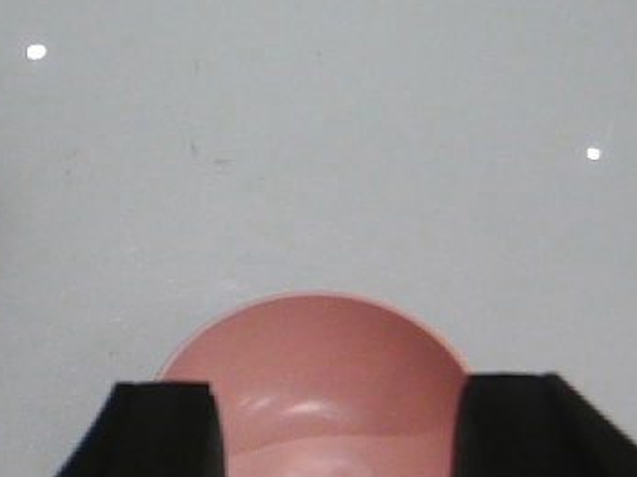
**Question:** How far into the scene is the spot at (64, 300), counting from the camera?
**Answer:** Approximately 46.4 cm.

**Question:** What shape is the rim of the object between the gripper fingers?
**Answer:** The visible part of its rim is a smooth, rounded curve.

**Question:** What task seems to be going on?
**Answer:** The gripper seems to be positioned to pick up or place a bowl, though one photo can't show which.

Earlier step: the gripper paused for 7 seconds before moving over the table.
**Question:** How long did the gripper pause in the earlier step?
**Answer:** The gripper paused for 7 seconds.

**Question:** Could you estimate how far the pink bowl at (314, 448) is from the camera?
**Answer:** Close to 39.3 cm.

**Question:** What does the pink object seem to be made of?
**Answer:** Smooth, shiny plastic or ceramic

